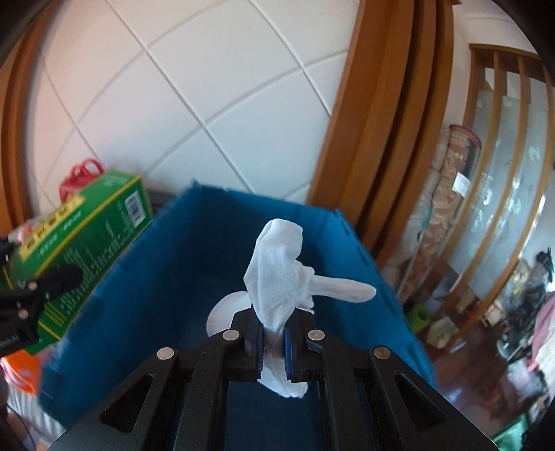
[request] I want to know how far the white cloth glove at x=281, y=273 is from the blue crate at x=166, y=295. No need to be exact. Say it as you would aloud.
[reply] Thirty-five centimetres.
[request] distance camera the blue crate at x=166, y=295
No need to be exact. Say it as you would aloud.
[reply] Thirty-six centimetres.
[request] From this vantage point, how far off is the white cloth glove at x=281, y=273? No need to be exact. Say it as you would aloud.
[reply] Nine centimetres.
